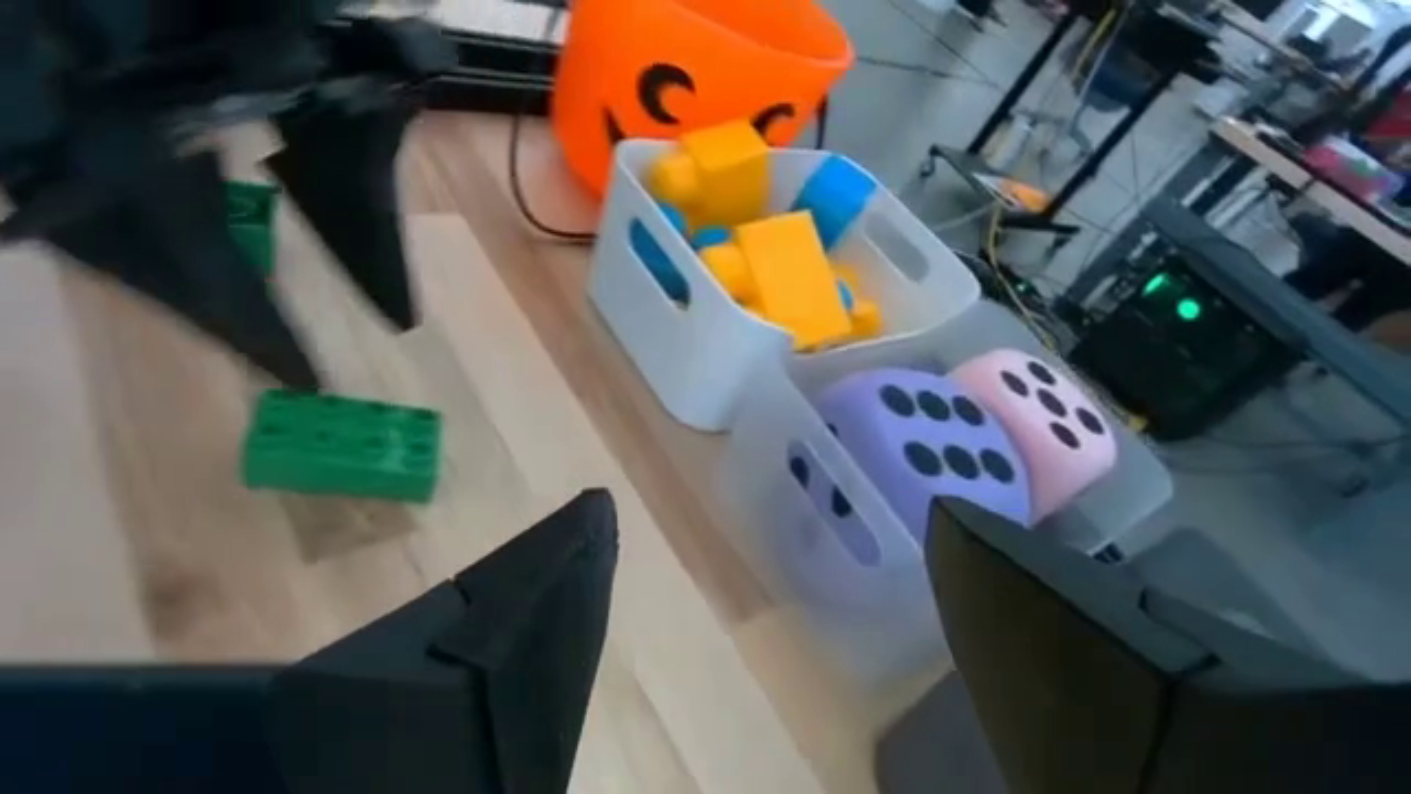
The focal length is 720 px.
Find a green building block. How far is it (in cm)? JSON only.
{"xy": [331, 444], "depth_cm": 25.2}
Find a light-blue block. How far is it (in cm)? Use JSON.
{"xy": [834, 195], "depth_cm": 40.4}
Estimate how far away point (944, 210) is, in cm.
308.2
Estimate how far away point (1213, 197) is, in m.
2.756
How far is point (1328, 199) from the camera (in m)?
2.285
